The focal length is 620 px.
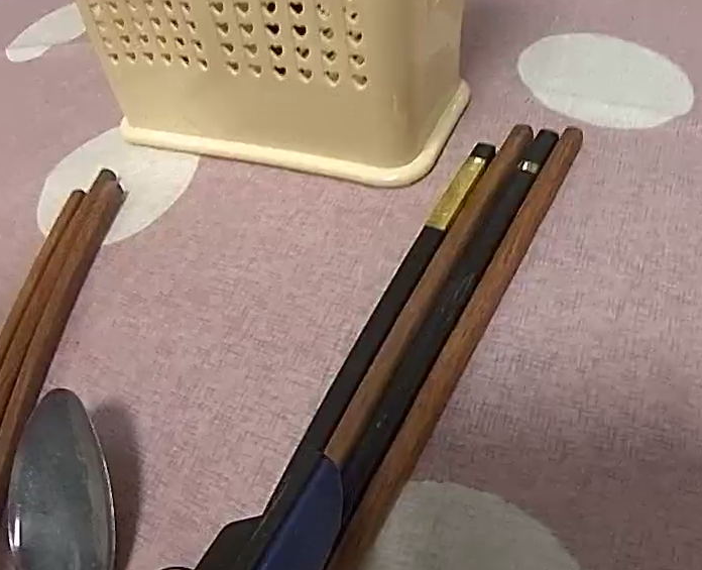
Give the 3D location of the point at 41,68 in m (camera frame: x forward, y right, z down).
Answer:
(0.303, -0.181, -0.116)

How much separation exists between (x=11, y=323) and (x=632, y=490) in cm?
18.6

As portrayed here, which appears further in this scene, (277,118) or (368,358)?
(277,118)

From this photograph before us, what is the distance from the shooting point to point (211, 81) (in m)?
0.20

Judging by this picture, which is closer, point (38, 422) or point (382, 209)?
point (38, 422)

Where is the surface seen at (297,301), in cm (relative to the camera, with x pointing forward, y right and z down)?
(17.3, -1.5, 0.4)

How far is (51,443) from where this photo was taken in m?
0.13

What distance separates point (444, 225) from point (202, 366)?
0.256ft

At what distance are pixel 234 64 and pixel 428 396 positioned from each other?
120 millimetres

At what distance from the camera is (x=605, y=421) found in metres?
0.14

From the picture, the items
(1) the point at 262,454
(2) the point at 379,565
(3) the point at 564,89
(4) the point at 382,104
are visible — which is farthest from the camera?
(3) the point at 564,89

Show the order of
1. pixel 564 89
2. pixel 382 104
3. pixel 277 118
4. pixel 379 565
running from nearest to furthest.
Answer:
pixel 379 565
pixel 382 104
pixel 277 118
pixel 564 89

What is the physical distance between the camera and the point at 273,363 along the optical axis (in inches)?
6.36

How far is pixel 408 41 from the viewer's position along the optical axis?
0.526ft

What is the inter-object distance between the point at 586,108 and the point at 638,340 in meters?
0.10

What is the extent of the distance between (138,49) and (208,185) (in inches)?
2.18

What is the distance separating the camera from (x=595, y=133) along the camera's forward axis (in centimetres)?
20.0

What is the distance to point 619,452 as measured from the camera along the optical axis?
0.426ft

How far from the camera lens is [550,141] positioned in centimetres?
19.1

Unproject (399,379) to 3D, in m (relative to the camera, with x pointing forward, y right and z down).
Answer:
(0.147, 0.011, 0.022)

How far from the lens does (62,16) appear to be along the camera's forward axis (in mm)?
346

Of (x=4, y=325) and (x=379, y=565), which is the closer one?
(x=379, y=565)

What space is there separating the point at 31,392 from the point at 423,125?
0.478ft
